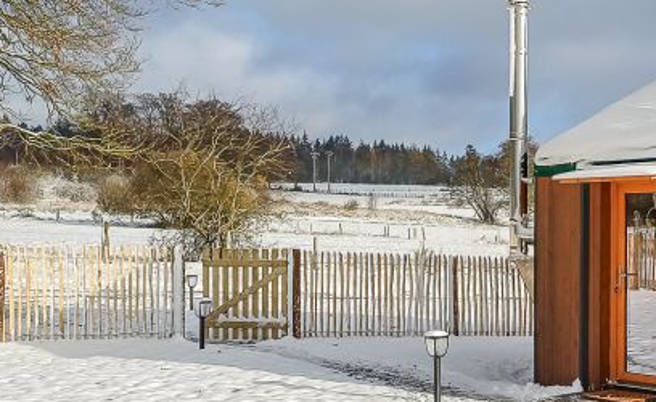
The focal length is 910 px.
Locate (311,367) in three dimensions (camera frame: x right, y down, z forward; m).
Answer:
(-0.20, 1.99, 10.94)

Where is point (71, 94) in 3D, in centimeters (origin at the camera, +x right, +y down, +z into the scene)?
(-351, -147, 1247)

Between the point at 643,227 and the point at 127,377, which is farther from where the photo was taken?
the point at 643,227

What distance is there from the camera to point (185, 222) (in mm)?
20351

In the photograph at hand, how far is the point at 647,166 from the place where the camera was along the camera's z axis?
26.8 feet

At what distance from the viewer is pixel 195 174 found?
19709 mm

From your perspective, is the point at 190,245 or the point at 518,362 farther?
the point at 190,245

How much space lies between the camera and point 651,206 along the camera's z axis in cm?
1140

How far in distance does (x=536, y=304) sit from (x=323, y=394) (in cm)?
253

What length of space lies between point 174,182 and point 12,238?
11088 mm

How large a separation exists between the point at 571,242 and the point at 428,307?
5.61 metres

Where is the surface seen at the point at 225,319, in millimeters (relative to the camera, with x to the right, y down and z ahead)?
(-1542, 1784, 13819)

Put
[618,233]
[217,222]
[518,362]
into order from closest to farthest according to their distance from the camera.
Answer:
[618,233], [518,362], [217,222]

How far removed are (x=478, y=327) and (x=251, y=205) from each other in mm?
7435

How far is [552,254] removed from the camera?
31.4ft

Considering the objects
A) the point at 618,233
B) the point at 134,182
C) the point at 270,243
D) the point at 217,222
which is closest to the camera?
the point at 618,233

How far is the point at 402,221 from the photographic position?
4402 centimetres

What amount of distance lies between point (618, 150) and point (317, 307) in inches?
310

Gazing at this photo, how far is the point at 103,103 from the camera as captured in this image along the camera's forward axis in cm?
1328

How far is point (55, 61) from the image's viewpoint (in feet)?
39.5

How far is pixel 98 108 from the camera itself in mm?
13052

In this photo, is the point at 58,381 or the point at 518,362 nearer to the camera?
the point at 58,381

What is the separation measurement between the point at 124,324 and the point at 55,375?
3485 mm
